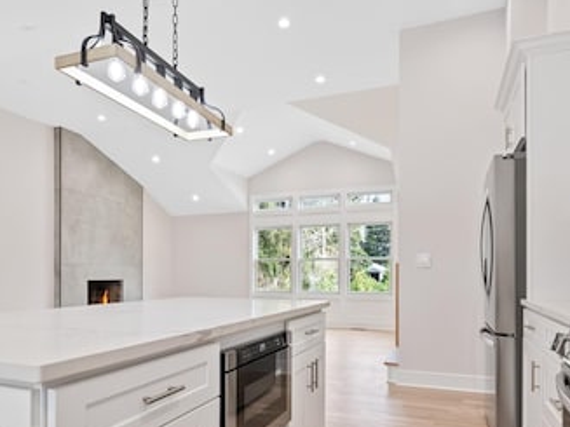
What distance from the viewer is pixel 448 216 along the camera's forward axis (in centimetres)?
466

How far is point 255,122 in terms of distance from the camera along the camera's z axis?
838cm

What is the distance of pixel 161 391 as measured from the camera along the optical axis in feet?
3.96

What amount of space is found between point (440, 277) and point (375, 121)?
3649mm

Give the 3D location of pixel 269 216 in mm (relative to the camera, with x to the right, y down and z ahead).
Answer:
(-355, 108, 10720)

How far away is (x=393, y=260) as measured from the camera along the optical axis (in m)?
9.70

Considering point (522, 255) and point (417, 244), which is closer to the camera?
point (522, 255)

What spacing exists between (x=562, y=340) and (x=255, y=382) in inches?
42.2

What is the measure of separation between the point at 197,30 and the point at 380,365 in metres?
4.10

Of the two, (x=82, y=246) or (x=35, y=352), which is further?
(x=82, y=246)

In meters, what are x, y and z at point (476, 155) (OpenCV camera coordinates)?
(1.68, -0.49, 4.61)

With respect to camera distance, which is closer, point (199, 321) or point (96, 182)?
point (199, 321)

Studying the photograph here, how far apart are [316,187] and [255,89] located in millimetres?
3746

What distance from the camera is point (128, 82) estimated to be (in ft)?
7.60

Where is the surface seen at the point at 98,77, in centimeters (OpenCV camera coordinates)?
(-80, -57, 218)

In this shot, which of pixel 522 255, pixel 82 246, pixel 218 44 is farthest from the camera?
pixel 82 246

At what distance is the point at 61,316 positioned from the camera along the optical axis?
5.70ft

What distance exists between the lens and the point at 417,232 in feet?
15.5

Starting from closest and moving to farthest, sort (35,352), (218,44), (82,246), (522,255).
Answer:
(35,352), (522,255), (218,44), (82,246)

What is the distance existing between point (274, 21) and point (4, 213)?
4.61 metres

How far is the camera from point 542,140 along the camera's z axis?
283cm

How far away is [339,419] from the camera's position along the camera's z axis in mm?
3548

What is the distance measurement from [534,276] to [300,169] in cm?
792
